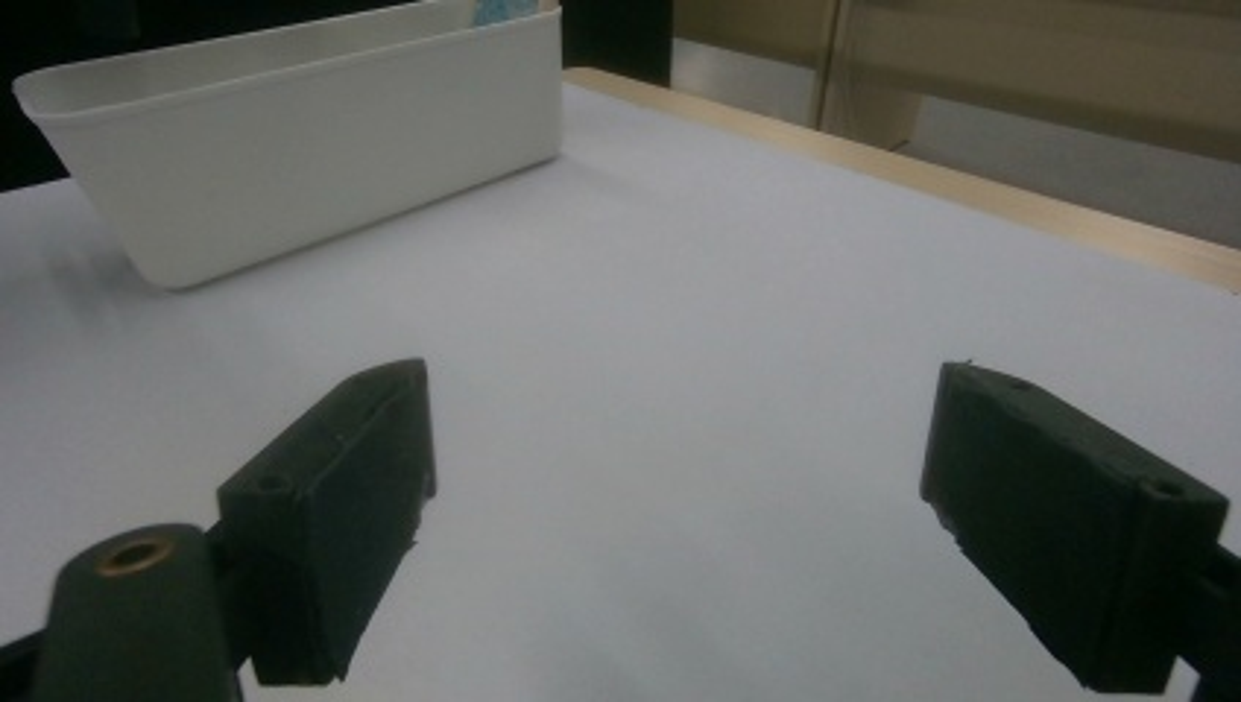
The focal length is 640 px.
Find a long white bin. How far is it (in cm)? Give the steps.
Location: (247, 141)
Edges: (80, 184), (561, 98)
Size in pixels = √((561 - 80)² + (184 - 98)²) = 489 px
Physical size ≈ 26.1 cm
Distance = focal length · physical size / size in pixels = 640 · 26.1 / 489 = 34.2 cm
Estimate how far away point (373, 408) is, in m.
0.081
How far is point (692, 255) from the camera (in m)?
0.344
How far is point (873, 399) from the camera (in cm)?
25.5
